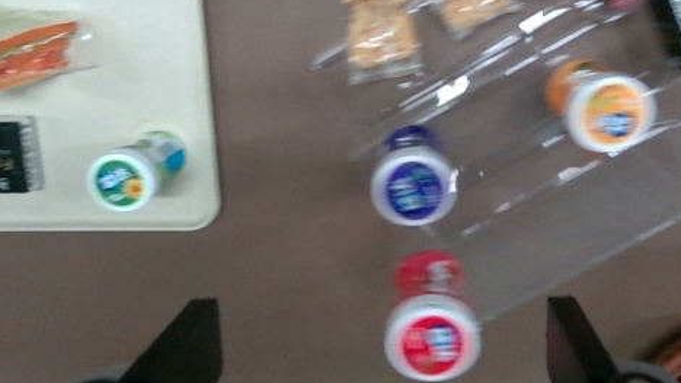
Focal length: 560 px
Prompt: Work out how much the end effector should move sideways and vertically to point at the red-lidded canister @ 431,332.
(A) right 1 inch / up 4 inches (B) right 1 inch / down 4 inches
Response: B

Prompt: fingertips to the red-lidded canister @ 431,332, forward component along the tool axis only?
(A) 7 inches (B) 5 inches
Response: A

